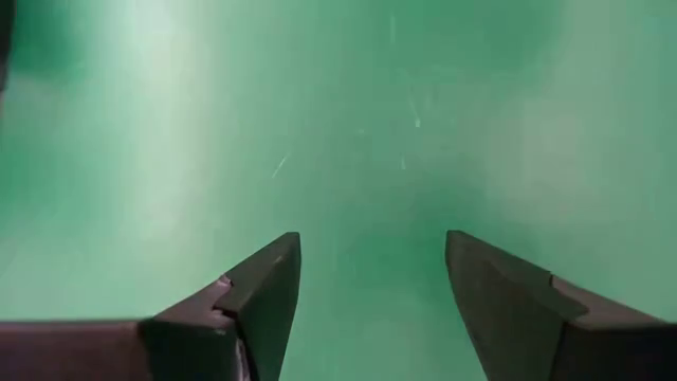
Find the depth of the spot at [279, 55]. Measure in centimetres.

16.0 cm

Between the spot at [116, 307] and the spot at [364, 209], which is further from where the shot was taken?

the spot at [116, 307]

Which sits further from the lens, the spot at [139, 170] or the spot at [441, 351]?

the spot at [139, 170]

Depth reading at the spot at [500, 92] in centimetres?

13.2 cm

